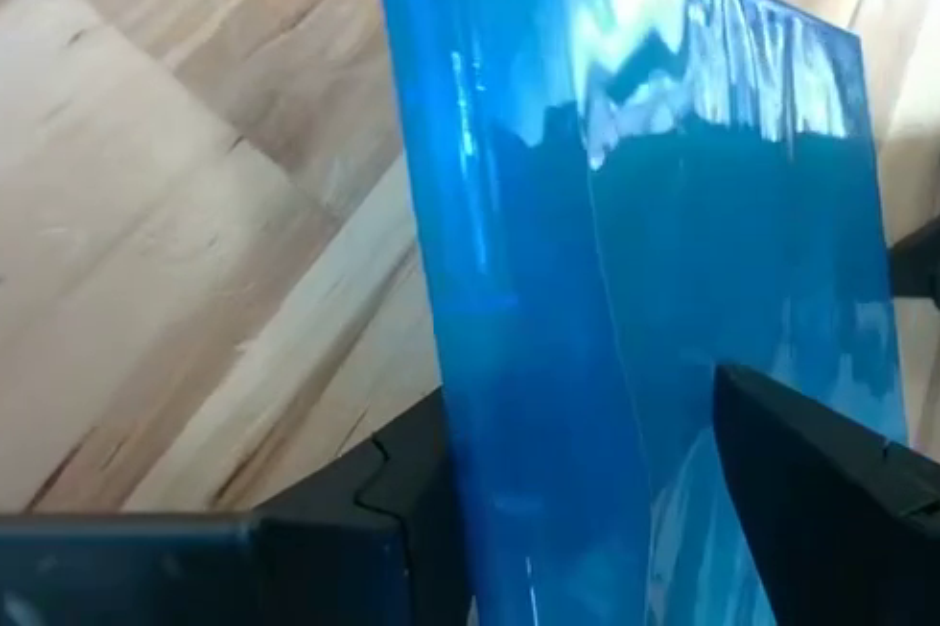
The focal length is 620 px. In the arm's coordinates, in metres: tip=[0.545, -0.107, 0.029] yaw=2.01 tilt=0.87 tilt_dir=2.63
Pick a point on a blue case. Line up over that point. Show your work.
Blue case: pixel (635, 104)
Where the gripper would land: (576, 393)
Gap right in the image ≈ 0.001 m
Gap up in the image ≈ 0.051 m
Image right, in the arm's axes = (cos(yaw), sin(yaw)) = (cos(2.01), sin(2.01)) = (-0.425, 0.905)
Image up, in the arm's axes = (-sin(yaw), cos(yaw)) = (-0.905, -0.425)
Move = gap right × image right + gap up × image up = 0.001 × (-0.425, 0.905) + 0.051 × (-0.905, -0.425) = (-0.047, -0.021) m
New position = tip + move = (0.545, -0.107) + (-0.047, -0.021) = (0.498, -0.128) m
Length of the move = √((-0.047)² + (-0.021)²) = 0.051 m
Lined up before moving (within 0.02 m)? 0.051 ≥ 0.02, so no
